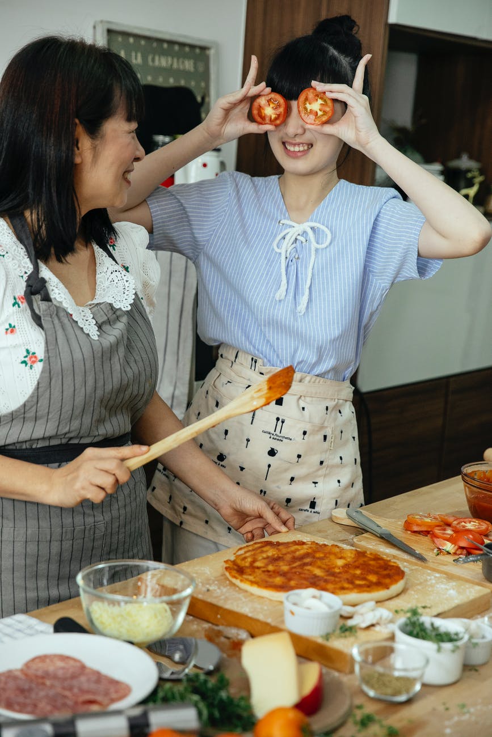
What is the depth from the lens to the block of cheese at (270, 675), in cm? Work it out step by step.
Opposite edges: (263, 635), (280, 707)
Real size across the view ≈ 8.0 cm
Size in pixels = √((280 - 263)² + (707 - 635)²) = 74 px
Focal length ≈ 840 px
Distance = focal length · real size / size in pixels = 840 · 8.0 / 74 = 90.8 cm
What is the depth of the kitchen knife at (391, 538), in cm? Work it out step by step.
Opposite edges: (348, 508), (424, 562)
Real size across the view ≈ 16.1 cm
Size in pixels = √((424 - 348)² + (562 - 508)²) = 93 px
Distance = focal length · real size / size in pixels = 840 · 16.1 / 93 = 145.4 cm
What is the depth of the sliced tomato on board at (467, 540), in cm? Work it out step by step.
Opposite edges: (452, 535), (483, 544)
Real size across the view ≈ 5.7 cm
Size in pixels = √((483 - 452)² + (544 - 535)²) = 32 px
Distance = focal length · real size / size in pixels = 840 · 5.7 / 32 = 149.6 cm
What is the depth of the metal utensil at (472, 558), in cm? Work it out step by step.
Opposite edges: (453, 562), (491, 555)
Real size across the view ≈ 6.4 cm
Size in pixels = √((491 - 453)² + (562 - 555)²) = 39 px
Distance = focal length · real size / size in pixels = 840 · 6.4 / 39 = 137.8 cm
